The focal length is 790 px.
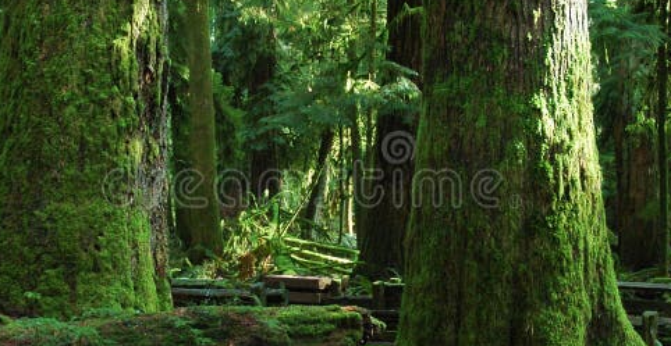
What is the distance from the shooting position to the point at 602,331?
511cm

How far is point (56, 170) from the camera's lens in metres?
6.38

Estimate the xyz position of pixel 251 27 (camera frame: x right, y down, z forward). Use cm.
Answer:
(-235, -407, 2182)

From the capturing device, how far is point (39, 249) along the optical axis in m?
6.22

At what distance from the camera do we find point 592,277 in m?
5.09

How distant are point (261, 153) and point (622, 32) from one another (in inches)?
493

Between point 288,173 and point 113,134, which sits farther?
point 288,173

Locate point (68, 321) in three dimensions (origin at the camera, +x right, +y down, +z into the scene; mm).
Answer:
(-1971, 1101, 5761)

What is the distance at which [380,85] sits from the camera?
11237 mm

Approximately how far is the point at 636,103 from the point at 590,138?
13.7 metres

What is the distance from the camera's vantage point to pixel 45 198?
631cm

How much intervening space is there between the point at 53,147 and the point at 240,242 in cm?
932

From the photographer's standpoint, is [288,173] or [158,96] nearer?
[158,96]

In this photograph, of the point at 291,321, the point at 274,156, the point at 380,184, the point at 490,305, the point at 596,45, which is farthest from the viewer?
the point at 274,156

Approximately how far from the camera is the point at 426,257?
203 inches

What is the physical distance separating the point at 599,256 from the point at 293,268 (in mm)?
9692

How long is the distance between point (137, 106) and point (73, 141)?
676 millimetres

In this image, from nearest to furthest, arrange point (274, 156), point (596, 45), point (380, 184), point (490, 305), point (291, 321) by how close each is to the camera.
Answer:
point (490, 305) < point (291, 321) < point (380, 184) < point (596, 45) < point (274, 156)

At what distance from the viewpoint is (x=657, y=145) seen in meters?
16.0

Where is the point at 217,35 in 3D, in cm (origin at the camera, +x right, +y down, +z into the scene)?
(-373, -437, 2481)

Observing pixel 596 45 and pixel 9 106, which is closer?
pixel 9 106

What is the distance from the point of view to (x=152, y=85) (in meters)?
7.00

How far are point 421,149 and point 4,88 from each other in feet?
12.3
